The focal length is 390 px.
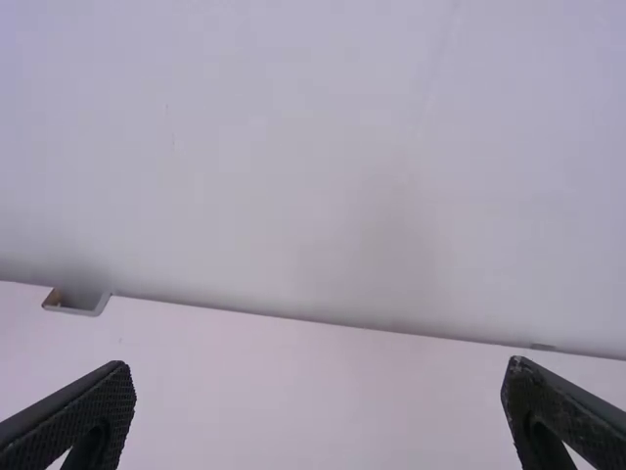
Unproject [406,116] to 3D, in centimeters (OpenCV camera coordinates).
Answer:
(7.4, -9.9, 30.8)

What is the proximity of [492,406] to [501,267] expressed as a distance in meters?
0.150

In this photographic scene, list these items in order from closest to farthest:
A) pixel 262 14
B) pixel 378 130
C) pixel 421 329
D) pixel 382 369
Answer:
pixel 262 14, pixel 378 130, pixel 382 369, pixel 421 329

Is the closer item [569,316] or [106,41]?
[106,41]

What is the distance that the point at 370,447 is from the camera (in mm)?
360

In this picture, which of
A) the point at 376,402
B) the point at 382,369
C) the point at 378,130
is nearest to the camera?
the point at 378,130

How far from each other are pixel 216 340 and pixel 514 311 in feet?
1.141

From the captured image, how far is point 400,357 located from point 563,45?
0.331 m

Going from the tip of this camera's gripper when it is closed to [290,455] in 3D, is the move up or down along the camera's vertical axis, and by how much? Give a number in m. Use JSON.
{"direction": "down", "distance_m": 0.160}

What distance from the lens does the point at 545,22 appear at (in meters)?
0.260

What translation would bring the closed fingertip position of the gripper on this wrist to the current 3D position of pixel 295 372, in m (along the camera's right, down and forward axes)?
(-0.020, 0.106, 0.312)

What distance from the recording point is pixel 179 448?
335 mm

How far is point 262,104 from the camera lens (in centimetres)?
30.9

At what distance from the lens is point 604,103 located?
0.292 metres

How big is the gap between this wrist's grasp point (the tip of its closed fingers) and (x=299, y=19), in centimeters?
25.7

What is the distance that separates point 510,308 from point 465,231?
140mm

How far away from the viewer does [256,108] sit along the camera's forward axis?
0.311 meters

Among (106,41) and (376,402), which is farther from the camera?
(376,402)

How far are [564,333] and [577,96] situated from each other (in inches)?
12.22

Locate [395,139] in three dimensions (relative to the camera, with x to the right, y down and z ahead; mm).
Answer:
(68, -84, 321)

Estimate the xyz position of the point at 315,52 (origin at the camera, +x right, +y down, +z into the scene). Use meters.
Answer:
(0.001, -0.138, 0.281)

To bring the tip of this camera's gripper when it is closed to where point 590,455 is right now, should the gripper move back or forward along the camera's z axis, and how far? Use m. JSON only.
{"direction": "back", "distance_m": 0.029}

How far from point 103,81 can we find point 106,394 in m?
0.300

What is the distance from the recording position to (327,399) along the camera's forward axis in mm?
390

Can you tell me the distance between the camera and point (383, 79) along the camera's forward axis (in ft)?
0.954

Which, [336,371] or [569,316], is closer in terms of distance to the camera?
[336,371]

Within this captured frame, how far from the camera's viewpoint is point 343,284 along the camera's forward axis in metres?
0.438
